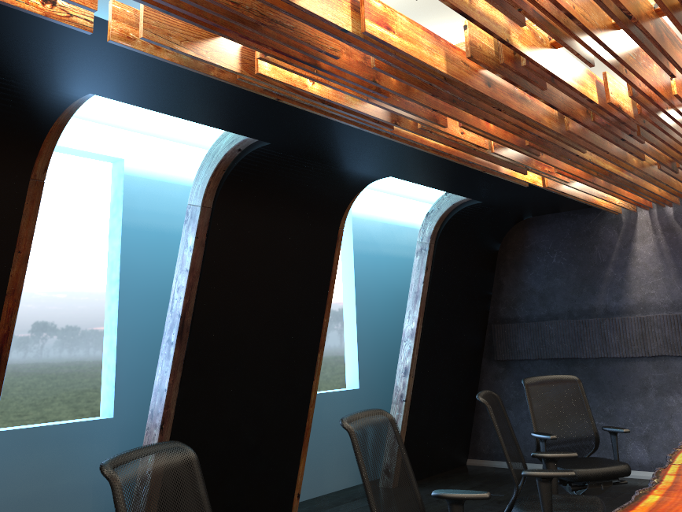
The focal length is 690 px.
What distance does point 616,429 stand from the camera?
5.70 m

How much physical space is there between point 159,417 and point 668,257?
573 centimetres

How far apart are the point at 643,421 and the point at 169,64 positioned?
6.73 meters

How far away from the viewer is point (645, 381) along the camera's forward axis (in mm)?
7939

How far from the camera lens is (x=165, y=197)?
660 cm

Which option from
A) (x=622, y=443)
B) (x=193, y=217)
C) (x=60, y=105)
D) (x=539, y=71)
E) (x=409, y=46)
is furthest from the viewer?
(x=622, y=443)

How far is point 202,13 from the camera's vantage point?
2824mm

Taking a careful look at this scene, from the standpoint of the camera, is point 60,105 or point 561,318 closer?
point 60,105

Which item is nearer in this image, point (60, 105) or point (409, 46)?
point (409, 46)

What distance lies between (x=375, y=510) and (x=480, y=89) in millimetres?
2240

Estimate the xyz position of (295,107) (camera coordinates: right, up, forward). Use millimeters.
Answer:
(-293, 947, 4341)

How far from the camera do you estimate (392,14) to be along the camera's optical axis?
10.5 ft

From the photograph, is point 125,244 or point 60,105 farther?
point 125,244

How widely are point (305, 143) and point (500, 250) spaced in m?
4.73

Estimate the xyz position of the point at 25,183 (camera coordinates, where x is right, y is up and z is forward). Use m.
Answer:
(-1.97, 0.45, 4.32)

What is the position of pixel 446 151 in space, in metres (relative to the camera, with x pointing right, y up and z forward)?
(0.79, 0.78, 5.13)

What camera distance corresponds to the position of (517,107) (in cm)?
420

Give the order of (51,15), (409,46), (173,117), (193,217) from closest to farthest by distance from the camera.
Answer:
1. (51,15)
2. (409,46)
3. (193,217)
4. (173,117)

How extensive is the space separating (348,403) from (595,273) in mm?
3324

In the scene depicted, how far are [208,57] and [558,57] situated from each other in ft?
6.27

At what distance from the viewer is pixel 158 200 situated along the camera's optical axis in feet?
21.4

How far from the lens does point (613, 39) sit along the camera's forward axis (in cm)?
338

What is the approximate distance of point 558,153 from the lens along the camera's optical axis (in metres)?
5.22
